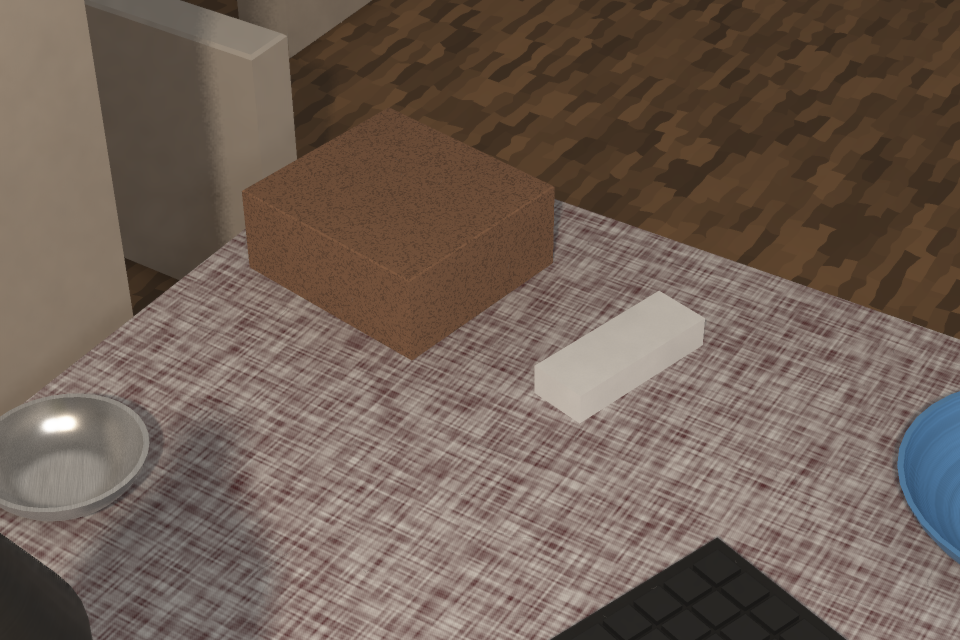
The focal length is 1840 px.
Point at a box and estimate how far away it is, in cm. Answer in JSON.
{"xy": [399, 230], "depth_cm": 102.2}
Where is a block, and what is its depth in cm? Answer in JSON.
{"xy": [618, 356], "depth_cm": 99.2}
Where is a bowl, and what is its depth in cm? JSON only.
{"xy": [68, 455], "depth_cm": 95.5}
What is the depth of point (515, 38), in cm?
269.0
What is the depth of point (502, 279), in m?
1.056
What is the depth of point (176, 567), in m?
0.896
